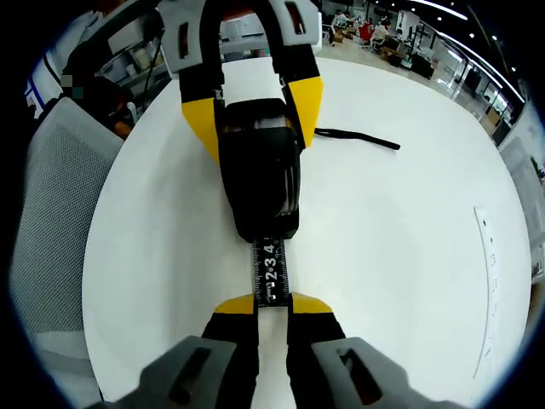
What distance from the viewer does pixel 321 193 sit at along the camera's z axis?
15.9 centimetres

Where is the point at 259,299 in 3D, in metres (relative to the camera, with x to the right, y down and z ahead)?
(-0.011, 0.061, 0.114)

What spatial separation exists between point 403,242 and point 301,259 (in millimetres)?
99

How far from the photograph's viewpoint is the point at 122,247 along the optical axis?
144mm

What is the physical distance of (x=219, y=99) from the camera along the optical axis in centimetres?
9.4

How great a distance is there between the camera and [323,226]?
14.6 cm

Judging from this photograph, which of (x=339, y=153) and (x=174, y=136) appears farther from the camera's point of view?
(x=174, y=136)

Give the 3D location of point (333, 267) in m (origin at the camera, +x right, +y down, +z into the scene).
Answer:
(0.046, 0.044, 0.131)

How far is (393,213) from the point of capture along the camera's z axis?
0.147m

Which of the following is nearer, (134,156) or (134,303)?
(134,303)

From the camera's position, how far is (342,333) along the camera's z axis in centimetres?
6.1

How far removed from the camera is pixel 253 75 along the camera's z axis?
27.9 cm

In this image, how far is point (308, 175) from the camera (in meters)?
0.168

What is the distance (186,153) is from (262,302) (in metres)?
0.182

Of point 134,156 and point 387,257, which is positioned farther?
point 134,156

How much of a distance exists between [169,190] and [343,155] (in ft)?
0.627

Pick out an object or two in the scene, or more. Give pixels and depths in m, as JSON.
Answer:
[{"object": "tape measure", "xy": [265, 170], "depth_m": 0.089}, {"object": "blade", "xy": [271, 271], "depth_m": 0.122}]

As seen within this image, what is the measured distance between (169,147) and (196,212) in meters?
0.116
